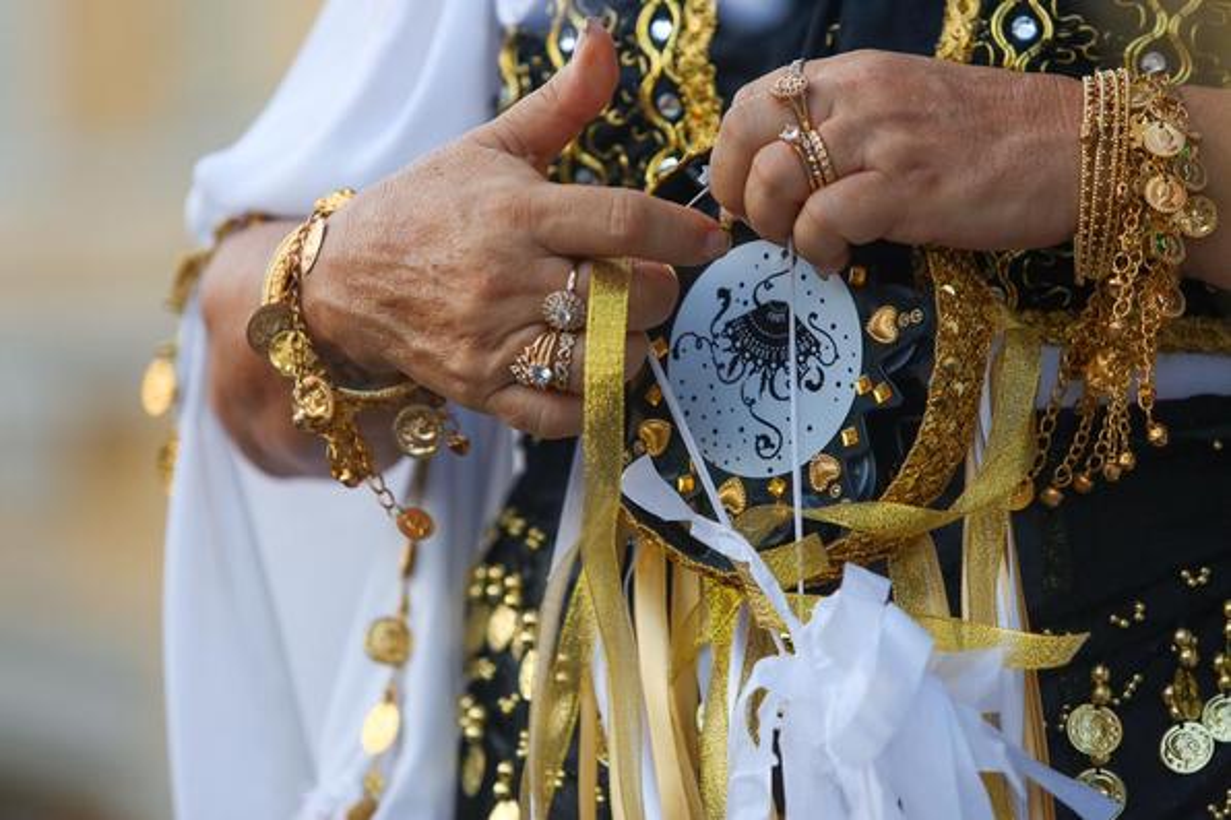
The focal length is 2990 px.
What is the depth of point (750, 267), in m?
1.14
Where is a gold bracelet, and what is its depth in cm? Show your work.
Position in the image: (1126, 273)
Edge pixels: (1085, 492), (1155, 75)
Span in pixels = √((1155 − 1085)² + (492 − 75)²) = 423 px
Real span ≈ 15.5 cm
Distance = focal length × real span / span in pixels = 2990 × 15.5 / 423 = 109.6 cm
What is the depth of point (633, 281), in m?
1.11
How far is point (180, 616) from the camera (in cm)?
140.6
